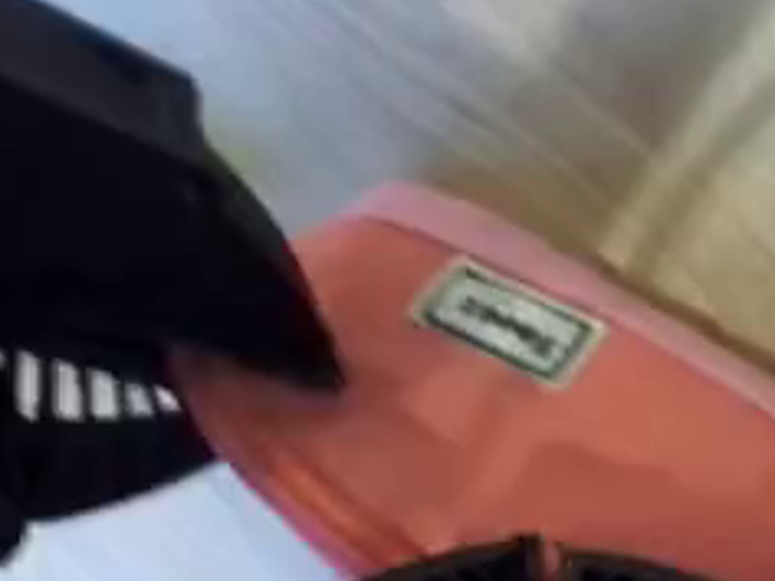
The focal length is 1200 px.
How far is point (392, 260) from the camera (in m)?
0.256
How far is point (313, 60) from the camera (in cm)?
28.8
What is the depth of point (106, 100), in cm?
17.3
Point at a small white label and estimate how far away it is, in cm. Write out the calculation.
Position in the image: (494, 320)
Edges: (434, 286), (586, 358)
Size in the image = √((586 - 434)² + (358 - 286)²) = 168 px
Physical size ≈ 3.6 cm
Distance = focal length · physical size / size in the image = 1200 · 3.6 / 168 = 25.7 cm
